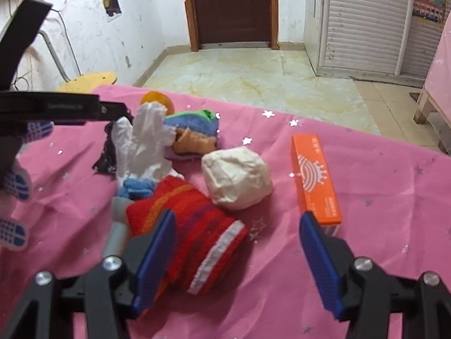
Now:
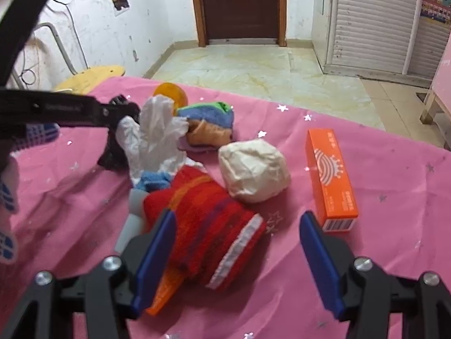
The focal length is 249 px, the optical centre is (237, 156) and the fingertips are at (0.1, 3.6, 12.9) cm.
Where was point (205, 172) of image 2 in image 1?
[186, 182]
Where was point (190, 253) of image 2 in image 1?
[171, 258]
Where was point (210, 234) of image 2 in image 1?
[189, 241]
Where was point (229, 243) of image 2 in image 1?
[207, 248]
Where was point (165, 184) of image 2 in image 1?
[148, 192]
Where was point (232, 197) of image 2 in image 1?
[215, 204]
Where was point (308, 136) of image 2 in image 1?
[292, 142]
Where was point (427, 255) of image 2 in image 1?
[415, 258]
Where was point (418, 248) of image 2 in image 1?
[406, 252]
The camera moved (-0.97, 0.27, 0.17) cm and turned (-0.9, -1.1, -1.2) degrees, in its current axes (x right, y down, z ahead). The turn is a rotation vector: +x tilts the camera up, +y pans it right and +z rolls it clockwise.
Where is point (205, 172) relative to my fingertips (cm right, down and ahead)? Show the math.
Same point in image 1: (186, 182)
Lens distortion: too large to triangulate
Estimated depth ≈ 18.1 cm
Right of the camera = (x − centre x) × depth / focal length = (205 − 237) × 18.1 / 249 = -2.3 cm
Down from the camera = (y − centre y) × depth / focal length = (172 − 156) × 18.1 / 249 = 1.2 cm
From the fingertips = (right, down, depth) − fingertips = (-2.3, 1.2, 18.1) − (0.1, 3.6, 12.9) = (-2.4, -2.4, 5.2) cm
Between the fingers? no
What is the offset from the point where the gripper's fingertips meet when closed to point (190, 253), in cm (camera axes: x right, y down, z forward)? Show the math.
Same point in image 1: (171, 258)
Lens distortion: too large to triangulate
Estimated depth ≈ 12.9 cm
Right of the camera ≈ -2.6 cm
Down from the camera ≈ 5.4 cm
From the fingertips = (right, down, depth) − fingertips = (-2.6, 5.4, 12.9) − (0.1, 3.6, 12.9) = (-2.7, 1.8, 0.0) cm
Between the fingers? maybe
